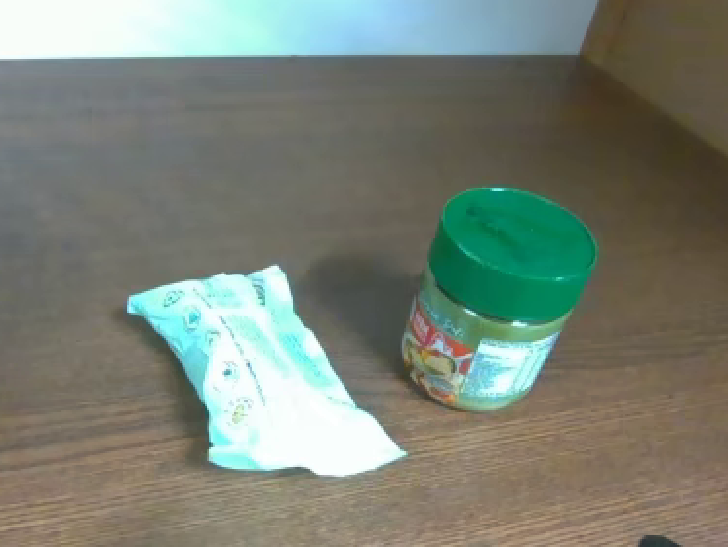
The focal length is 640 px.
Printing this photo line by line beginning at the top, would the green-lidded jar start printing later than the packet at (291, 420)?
No.
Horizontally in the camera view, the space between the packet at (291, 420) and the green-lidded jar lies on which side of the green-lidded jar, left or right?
Left.
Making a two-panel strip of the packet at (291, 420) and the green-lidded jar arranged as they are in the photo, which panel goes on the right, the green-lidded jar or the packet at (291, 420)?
The green-lidded jar.
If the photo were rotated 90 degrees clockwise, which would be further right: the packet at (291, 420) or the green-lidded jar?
The green-lidded jar.
